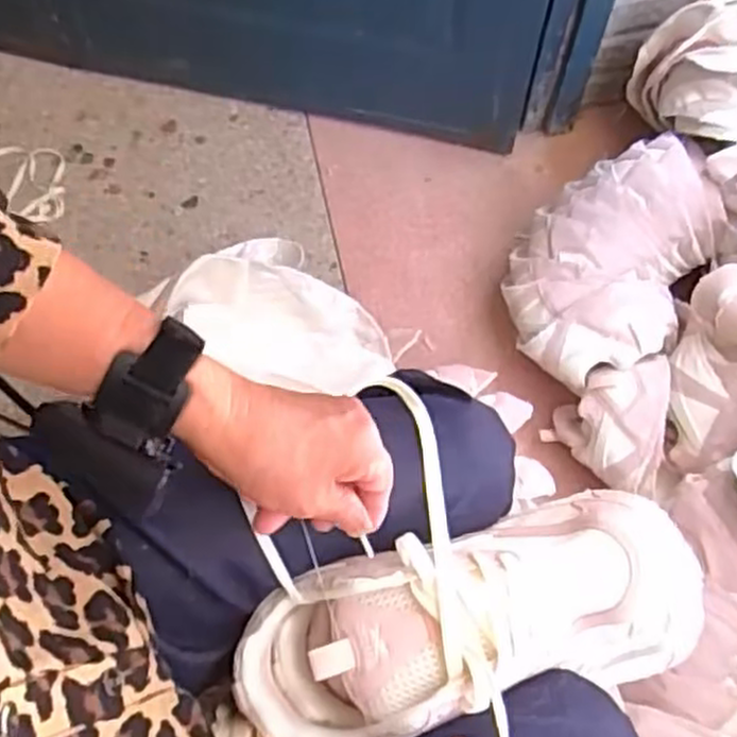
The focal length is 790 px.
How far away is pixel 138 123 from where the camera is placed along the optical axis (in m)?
1.121

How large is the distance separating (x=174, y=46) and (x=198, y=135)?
0.122 m

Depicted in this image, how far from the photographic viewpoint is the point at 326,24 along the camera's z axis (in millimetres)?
948

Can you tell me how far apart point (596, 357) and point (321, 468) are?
54.9 centimetres

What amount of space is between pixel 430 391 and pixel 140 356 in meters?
0.220

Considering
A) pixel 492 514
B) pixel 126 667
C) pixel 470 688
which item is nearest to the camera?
pixel 126 667

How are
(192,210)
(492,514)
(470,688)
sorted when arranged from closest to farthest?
(470,688), (492,514), (192,210)

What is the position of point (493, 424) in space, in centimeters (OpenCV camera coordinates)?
(7.8, 3.5, 49.4)

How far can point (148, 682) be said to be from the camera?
360 mm

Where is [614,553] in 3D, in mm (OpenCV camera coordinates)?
(137, 103, 442)

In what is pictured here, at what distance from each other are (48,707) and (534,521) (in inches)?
11.45

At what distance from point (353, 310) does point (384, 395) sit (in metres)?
0.275

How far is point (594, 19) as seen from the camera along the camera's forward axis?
940 millimetres

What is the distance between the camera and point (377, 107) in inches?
42.17

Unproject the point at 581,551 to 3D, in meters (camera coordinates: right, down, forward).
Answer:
(0.121, 0.104, 0.451)

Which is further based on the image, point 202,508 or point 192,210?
point 192,210

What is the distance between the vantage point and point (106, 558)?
40.4 centimetres

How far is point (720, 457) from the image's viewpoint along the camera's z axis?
2.663 ft

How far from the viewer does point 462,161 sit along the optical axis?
3.583ft

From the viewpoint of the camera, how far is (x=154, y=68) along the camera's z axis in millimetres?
1102

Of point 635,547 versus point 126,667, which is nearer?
point 126,667

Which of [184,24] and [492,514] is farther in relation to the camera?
[184,24]

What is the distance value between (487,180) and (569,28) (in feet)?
0.721
